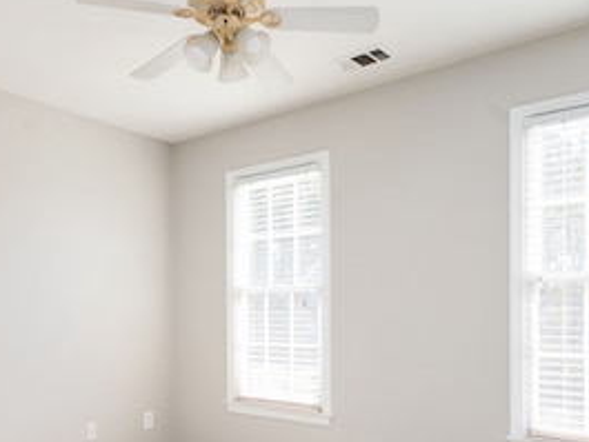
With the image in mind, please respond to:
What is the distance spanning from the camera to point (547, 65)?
343 cm

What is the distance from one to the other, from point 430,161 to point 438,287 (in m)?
0.71

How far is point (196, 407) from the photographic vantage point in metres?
4.64

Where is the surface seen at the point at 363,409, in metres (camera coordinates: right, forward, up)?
(0.41, 3.81, -1.17)

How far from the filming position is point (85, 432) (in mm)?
4056

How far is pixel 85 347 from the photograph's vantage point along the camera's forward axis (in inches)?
164

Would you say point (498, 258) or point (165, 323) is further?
point (165, 323)

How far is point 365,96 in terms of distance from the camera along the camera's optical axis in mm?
4049

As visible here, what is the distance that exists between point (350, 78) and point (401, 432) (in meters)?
2.07

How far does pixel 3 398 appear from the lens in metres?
3.57

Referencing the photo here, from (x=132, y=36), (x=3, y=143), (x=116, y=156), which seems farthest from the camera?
(x=116, y=156)

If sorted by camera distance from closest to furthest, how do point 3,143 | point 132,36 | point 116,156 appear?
point 132,36 < point 3,143 < point 116,156

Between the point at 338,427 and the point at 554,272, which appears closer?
the point at 554,272

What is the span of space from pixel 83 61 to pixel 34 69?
0.33m

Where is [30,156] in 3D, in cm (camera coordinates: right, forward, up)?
(-168, 395, 40)

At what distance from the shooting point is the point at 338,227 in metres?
4.06

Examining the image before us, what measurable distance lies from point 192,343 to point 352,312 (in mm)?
1436

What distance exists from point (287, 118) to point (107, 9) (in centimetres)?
171

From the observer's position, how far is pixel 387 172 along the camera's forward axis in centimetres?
389

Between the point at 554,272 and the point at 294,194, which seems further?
the point at 294,194

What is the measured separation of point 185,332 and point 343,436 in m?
1.55

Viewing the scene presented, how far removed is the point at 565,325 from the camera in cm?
323

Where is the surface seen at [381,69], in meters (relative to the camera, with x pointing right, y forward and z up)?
(0.45, 3.76, 0.80)
